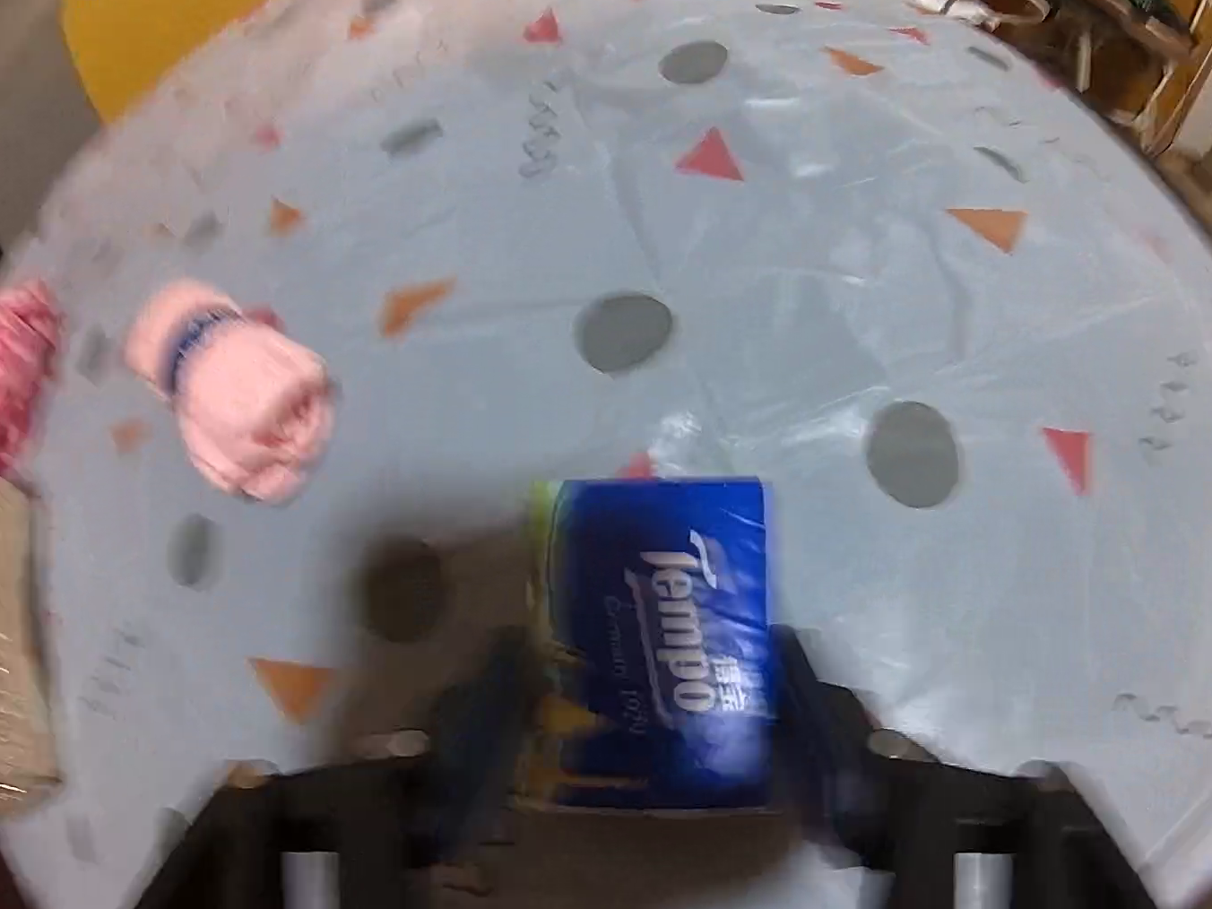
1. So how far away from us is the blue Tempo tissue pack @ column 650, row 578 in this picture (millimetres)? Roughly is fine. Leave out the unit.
102
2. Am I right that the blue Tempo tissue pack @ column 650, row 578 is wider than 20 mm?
yes
